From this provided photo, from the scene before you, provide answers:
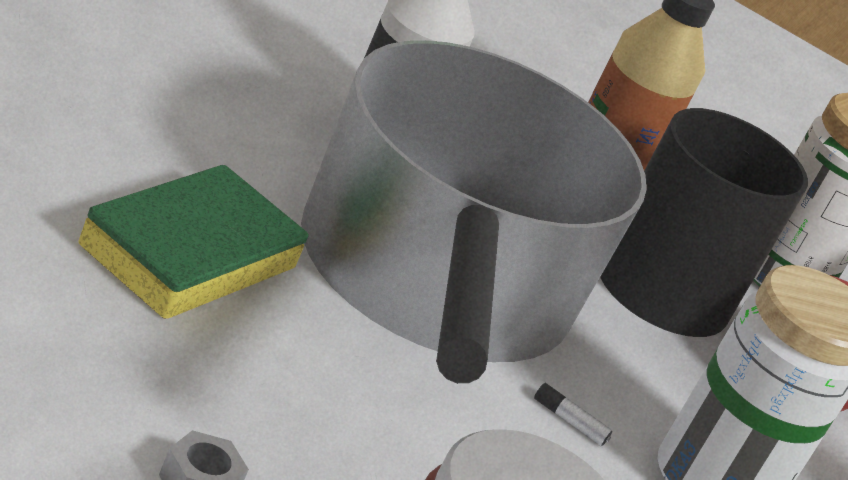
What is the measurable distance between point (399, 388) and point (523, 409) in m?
0.071

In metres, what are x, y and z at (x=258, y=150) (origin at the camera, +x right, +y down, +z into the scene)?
(-0.096, -0.052, 1.117)

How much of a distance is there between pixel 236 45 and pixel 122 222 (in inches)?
10.51

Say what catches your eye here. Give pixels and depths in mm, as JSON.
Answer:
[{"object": "pot", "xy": [491, 158], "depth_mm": 1142}, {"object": "battery", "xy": [573, 414], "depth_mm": 1008}]

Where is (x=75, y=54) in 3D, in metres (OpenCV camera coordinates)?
(-0.204, -0.108, 1.127)

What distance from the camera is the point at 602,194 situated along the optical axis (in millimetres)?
1097

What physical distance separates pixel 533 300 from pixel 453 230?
0.211 feet

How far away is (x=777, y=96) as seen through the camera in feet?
4.769

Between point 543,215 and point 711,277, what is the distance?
0.106 meters

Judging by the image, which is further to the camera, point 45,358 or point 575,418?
point 575,418

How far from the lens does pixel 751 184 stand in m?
1.155

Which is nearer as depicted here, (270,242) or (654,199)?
(270,242)

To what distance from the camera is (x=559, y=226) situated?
3.219 ft

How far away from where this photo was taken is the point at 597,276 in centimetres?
104.5

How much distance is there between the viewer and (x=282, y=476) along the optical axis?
0.896 m

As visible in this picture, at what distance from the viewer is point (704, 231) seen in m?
1.088

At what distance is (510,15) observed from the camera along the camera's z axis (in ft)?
4.569

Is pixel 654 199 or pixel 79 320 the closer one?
pixel 79 320
